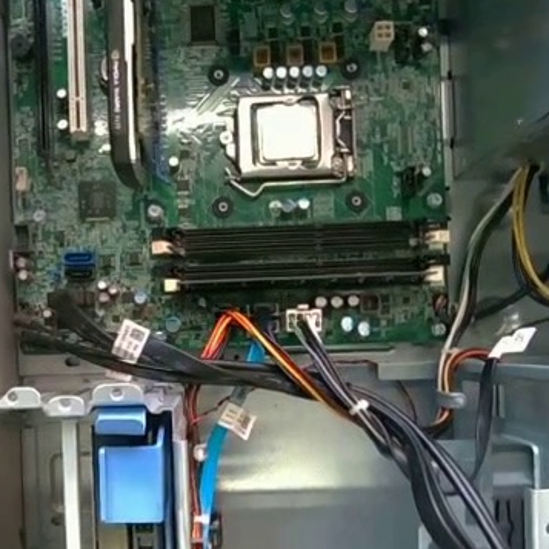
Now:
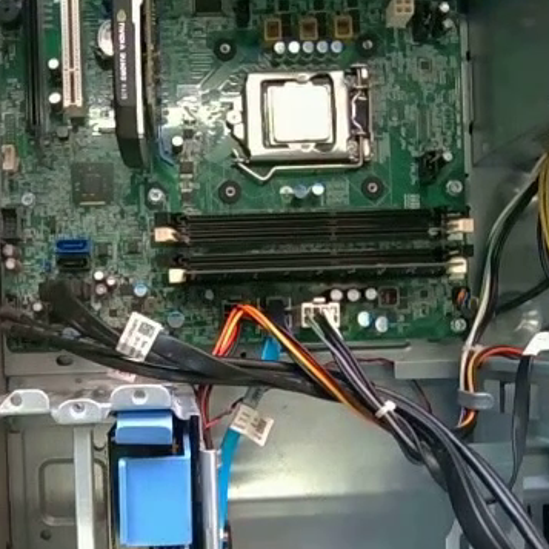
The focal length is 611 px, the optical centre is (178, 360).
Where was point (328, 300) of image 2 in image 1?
[311, 307]
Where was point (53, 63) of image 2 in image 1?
[61, 93]
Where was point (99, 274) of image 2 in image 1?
[102, 284]
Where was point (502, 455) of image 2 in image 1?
[467, 451]
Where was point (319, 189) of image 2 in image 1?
[305, 204]
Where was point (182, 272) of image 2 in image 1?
[176, 282]
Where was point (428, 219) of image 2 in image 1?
[408, 230]
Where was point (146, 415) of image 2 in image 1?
[123, 410]
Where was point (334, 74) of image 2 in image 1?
[319, 96]
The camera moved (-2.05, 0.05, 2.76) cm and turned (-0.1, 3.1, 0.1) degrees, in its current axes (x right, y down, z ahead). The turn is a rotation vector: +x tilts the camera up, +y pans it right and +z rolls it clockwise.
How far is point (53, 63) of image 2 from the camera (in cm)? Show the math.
Match in image 1: (61, 93)
Lens distortion: small
Without the rotation = (61, 93) rotated by (0.1, -3.1, -0.1) degrees = (26, 89)
Shift in x = 26 - 53 = -27 px
Pixels from centre = 26 - 178 = -152 px
Depth = (focal length · move right - pixels from centre · move ahead) / shift = (611 · (-2.05) - (-152) · 2.76) / (-27) = (-1252.55 - (-419.52)) / (-27) = -833.03 / (-27) = 30.9 cm
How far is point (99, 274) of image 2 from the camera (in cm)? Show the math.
Match in image 1: (102, 284)
Lens distortion: small
Without the rotation = (102, 284) rotated by (0.1, -3.1, -0.1) degrees = (68, 282)
Shift in x = 68 - 99 = -31 px
Pixels from centre = 68 - 178 = -110 px
Depth = (focal length · move right - pixels from centre · move ahead) / shift = (611 · (-2.05) - (-110) · 2.76) / (-31) = (-1252.55 - (-303.6)) / (-31) = -948.95 / (-31) = 30.6 cm
